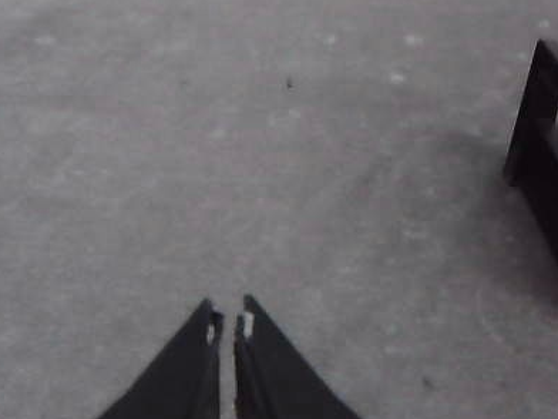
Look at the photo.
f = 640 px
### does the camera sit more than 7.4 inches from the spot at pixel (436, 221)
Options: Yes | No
Yes

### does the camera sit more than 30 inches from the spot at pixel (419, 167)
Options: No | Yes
No

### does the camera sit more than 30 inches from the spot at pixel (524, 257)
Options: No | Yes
No

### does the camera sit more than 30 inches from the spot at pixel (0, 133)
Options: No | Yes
No

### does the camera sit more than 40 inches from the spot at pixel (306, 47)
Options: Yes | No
No

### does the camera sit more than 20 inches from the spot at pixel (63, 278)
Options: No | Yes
No

